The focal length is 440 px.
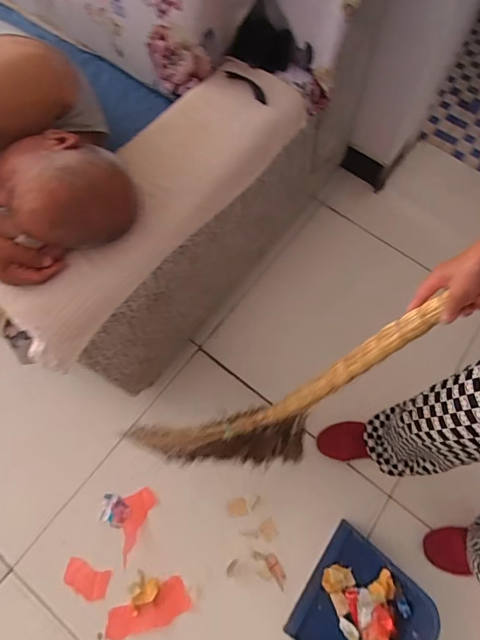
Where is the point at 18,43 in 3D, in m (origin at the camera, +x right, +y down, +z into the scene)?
(-0.366, -0.462, 0.700)

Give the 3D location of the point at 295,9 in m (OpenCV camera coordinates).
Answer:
(0.120, -0.679, 0.846)

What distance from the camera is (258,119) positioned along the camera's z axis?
0.875 metres

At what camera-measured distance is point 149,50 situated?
92.3 cm

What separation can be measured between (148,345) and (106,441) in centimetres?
33.3

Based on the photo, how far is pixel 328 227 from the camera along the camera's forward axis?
150.4cm

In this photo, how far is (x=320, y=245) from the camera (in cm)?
151.7

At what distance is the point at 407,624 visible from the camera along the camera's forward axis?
3.306 ft

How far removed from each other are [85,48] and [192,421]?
39.59 inches

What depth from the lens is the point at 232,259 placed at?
1151 mm

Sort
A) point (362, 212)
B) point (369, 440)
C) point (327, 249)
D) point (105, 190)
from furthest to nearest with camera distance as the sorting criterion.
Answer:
point (362, 212)
point (327, 249)
point (369, 440)
point (105, 190)

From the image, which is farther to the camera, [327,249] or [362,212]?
[362,212]

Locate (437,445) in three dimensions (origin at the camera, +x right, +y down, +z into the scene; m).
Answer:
(0.311, 0.190, 0.693)

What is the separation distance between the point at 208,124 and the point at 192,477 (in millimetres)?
831

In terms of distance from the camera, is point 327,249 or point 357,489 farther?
point 327,249

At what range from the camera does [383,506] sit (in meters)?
1.124

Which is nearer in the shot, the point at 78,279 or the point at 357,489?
the point at 78,279

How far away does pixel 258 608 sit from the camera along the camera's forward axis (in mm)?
1072

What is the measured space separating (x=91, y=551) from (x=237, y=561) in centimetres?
32.9

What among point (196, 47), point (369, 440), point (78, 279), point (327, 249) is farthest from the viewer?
point (327, 249)

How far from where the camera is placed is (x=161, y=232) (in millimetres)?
785

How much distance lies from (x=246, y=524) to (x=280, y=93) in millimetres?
992

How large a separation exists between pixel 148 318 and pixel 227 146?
391 mm
